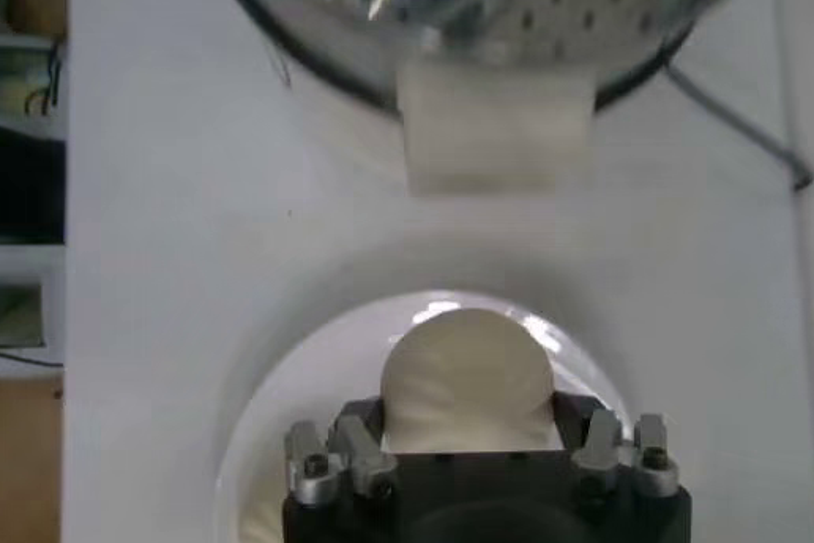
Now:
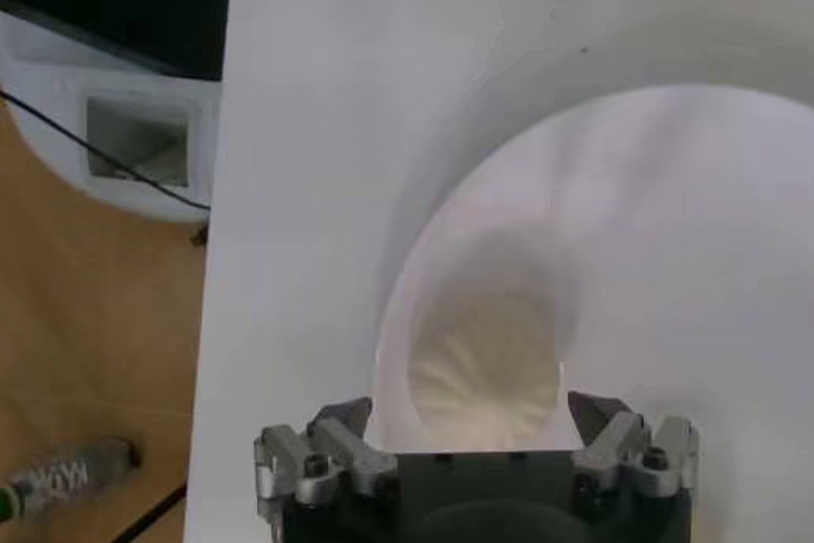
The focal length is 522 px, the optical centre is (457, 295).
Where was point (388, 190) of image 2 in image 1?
[215, 385]
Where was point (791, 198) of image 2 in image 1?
hidden
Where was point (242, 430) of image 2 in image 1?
out of view
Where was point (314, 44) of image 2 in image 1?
[143, 283]
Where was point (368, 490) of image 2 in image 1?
on the gripper
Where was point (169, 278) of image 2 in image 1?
[28, 434]
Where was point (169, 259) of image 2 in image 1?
[27, 414]
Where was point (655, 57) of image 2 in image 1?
[401, 264]
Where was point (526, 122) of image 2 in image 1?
[315, 321]
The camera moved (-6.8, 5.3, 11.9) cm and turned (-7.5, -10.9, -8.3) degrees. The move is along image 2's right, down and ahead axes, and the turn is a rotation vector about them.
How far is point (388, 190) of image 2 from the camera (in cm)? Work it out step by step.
Same point in image 1: (215, 385)
Lens distortion: small
Corrected for the turn = (215, 385) rotated by (7.5, 10.9, 8.3) degrees = (324, 286)
Disparity in y = 286 - 190 = 96 px
Pixels from centre = 286 - 295 = -9 px
Depth = (focal length * move down - pixels from centre * move ahead) / disparity = (522 * 5.3 - (-9) * 11.9) / 96 = (2766.6 - (-107.1)) / 96 = 2873.7 / 96 = 29.9 cm
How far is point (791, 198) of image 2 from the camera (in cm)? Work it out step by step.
Same point in image 1: hidden, so can't triangulate
Depth ~ 26.9 cm
